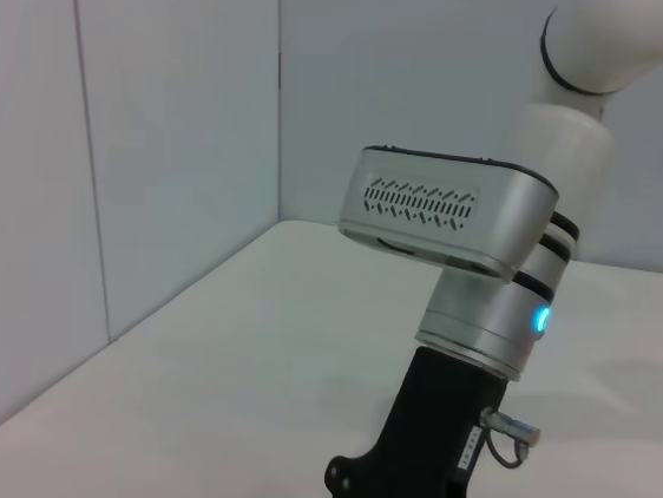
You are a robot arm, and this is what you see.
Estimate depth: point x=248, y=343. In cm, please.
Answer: about 67.3 centimeters
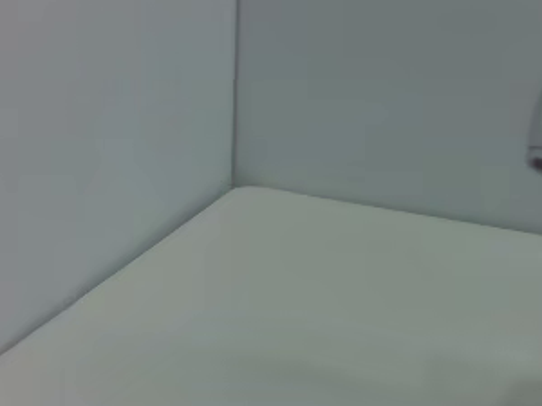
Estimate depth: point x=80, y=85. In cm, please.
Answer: about 74.6 centimeters
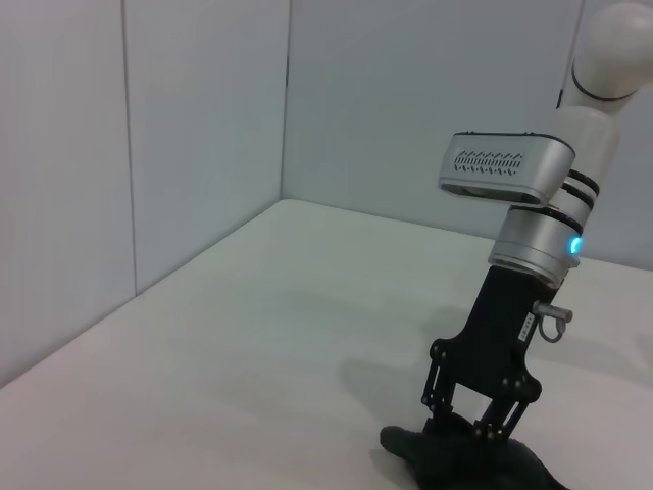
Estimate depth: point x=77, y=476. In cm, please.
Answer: about 45.1 centimeters
